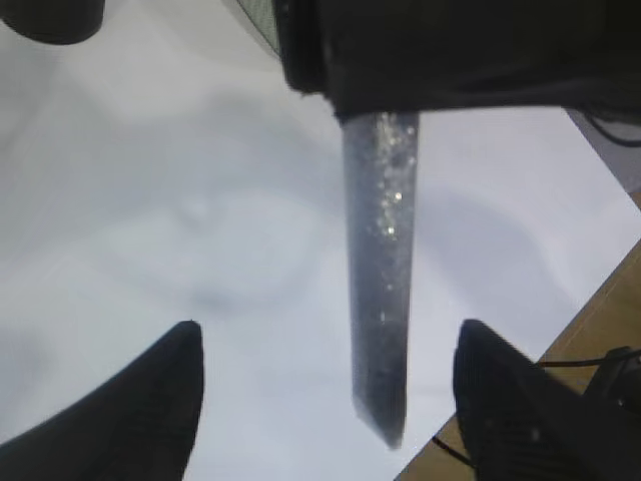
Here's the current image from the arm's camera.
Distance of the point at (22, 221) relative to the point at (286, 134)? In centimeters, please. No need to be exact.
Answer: 22 centimeters
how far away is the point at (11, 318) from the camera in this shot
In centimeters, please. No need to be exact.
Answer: 30 centimeters
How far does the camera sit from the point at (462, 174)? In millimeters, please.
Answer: 540 millimeters
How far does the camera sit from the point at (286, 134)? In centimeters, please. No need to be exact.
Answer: 45 centimeters
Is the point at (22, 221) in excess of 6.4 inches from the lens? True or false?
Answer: True
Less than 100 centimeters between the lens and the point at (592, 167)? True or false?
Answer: True
